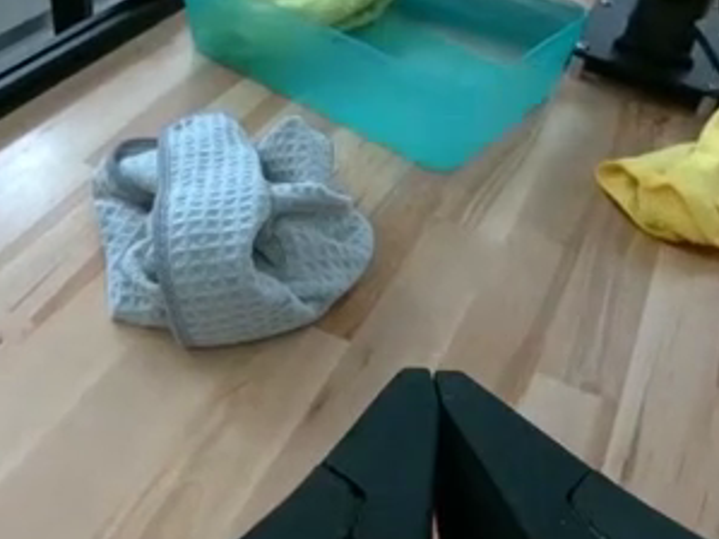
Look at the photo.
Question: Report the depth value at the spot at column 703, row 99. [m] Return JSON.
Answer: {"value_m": 0.62}

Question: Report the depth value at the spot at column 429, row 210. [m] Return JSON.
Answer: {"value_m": 0.49}

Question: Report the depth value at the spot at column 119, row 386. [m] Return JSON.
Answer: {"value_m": 0.36}

